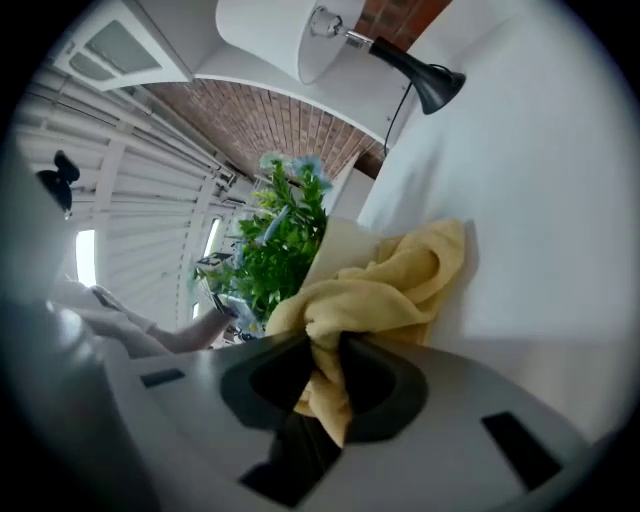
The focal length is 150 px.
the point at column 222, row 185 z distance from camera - 102.0 inches.
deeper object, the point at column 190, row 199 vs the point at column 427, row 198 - The point at column 190, row 199.
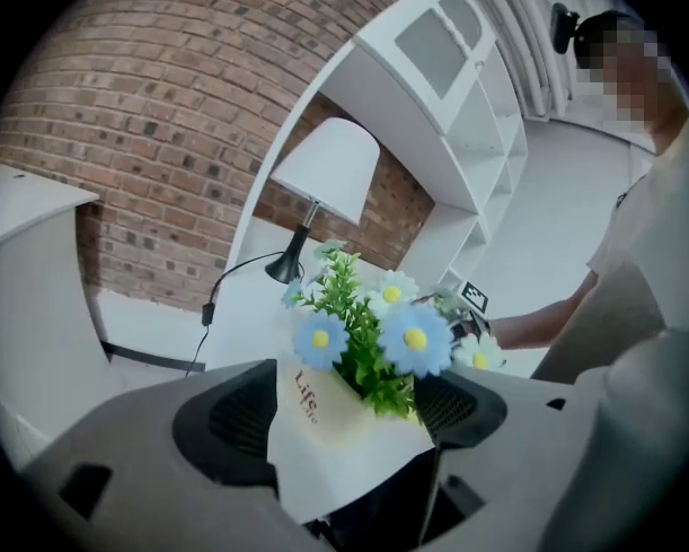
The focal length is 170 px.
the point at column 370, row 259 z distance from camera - 33.3 inches.
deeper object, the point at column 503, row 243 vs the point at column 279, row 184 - The point at column 503, row 243.
